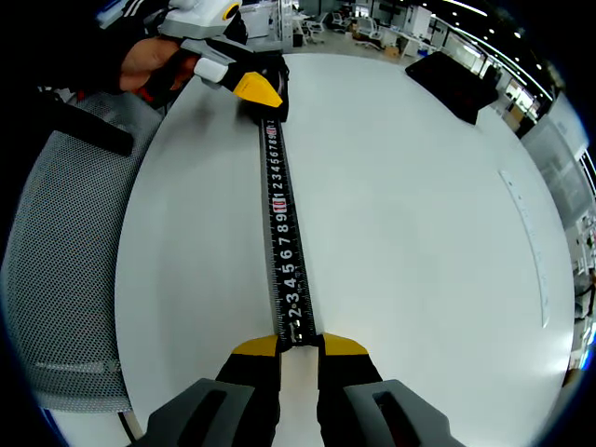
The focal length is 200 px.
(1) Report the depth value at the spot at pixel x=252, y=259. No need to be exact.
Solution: around 0.14 metres
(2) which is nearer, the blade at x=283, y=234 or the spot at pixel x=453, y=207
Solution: the blade at x=283, y=234
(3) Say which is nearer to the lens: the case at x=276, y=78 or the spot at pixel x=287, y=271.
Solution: the spot at pixel x=287, y=271
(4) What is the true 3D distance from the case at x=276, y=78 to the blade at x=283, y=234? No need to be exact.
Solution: around 0.19 metres
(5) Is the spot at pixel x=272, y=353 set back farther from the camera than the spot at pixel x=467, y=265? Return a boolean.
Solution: false
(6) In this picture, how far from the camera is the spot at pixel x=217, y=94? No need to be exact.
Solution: around 0.25 metres
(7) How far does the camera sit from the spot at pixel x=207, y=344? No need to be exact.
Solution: around 0.11 metres
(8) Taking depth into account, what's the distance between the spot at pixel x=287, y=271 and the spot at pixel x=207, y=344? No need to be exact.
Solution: around 0.08 metres
